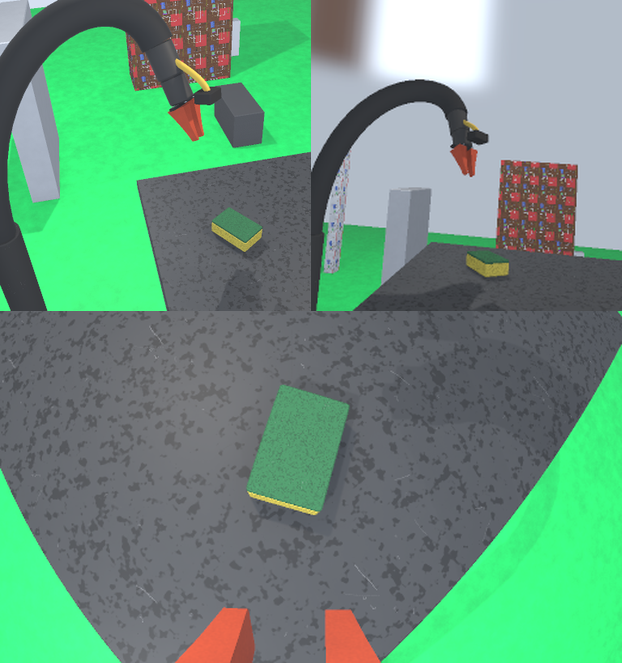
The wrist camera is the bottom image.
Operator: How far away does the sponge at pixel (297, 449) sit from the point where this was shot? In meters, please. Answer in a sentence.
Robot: The range from the camera to the sponge at pixel (297, 449) is 0.296 m.
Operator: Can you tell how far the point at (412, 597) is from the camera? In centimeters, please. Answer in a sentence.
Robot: From where the picture was taken, the point at (412, 597) is about 32.0 cm away.
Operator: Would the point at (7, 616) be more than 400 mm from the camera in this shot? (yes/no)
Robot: Yes
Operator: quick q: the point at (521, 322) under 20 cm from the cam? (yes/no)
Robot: No
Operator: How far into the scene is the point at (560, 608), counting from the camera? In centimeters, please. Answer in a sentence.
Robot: Seen from the camera, the point at (560, 608) lies at a depth of 109.6 cm.
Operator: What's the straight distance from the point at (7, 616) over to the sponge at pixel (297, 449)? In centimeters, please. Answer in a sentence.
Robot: The vector from the point at (7, 616) to the sponge at pixel (297, 449) has a length of 130.6 cm.
